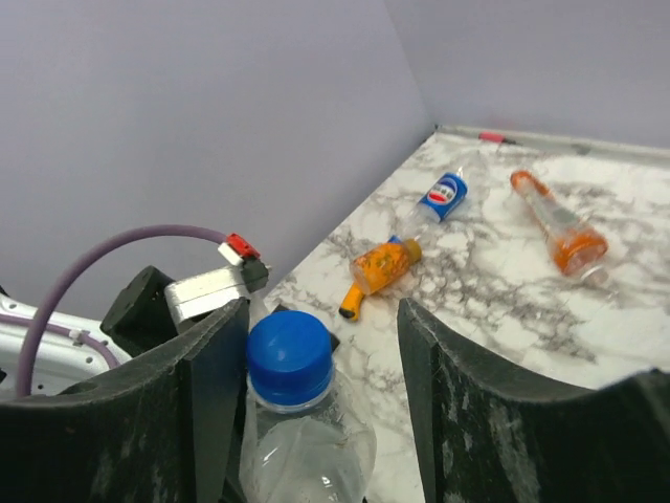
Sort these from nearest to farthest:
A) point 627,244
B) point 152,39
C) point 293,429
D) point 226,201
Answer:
point 293,429
point 627,244
point 152,39
point 226,201

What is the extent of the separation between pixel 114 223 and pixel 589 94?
2.643ft

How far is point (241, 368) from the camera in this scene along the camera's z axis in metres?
0.135

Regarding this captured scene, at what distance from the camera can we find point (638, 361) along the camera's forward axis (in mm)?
451

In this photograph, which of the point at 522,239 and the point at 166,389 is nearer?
the point at 166,389

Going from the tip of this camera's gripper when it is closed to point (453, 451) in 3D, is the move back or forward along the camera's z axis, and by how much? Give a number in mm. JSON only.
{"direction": "back", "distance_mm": 72}

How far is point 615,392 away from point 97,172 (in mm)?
746

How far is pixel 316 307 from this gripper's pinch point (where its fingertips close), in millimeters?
611

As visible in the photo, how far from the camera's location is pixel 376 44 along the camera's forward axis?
84.9 centimetres

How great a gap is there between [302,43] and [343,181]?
29.0cm

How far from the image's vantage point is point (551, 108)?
72.3 centimetres

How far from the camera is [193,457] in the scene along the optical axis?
0.091 metres

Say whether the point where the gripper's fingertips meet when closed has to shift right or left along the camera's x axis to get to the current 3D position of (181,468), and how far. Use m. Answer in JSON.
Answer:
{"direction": "left", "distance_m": 0.027}

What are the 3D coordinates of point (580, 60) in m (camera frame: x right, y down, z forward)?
(0.372, -0.298, 0.622)

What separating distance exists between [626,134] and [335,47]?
0.536 meters

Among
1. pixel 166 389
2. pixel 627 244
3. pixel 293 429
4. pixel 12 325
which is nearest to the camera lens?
pixel 166 389

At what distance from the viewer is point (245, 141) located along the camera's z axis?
76.2 centimetres

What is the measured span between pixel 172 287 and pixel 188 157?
1.840 ft

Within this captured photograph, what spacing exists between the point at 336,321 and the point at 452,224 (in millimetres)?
267

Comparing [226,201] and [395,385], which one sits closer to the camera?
[395,385]

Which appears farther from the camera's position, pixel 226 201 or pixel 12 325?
pixel 226 201

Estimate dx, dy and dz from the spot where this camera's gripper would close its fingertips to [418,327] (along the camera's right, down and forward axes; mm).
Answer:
(27, 0, -38)

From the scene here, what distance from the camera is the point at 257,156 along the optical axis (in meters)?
0.785

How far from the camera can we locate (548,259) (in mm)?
592

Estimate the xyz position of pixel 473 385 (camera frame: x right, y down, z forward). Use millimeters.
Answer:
(24, 23, 71)

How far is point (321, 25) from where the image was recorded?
77.1cm

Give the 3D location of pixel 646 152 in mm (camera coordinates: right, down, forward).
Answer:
(482, -159, 633)
